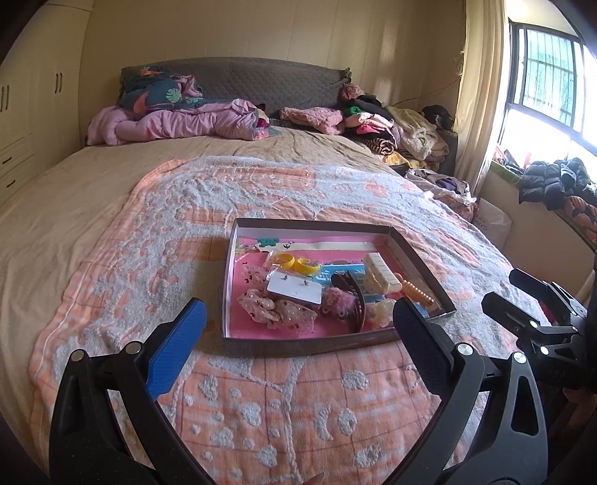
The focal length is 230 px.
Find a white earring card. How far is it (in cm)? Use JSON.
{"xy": [295, 291], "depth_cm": 26.2}
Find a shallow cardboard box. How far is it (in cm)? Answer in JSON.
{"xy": [310, 343], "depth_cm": 21.0}
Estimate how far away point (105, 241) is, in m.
0.32
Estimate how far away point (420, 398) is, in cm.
18.8
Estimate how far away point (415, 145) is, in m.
1.51
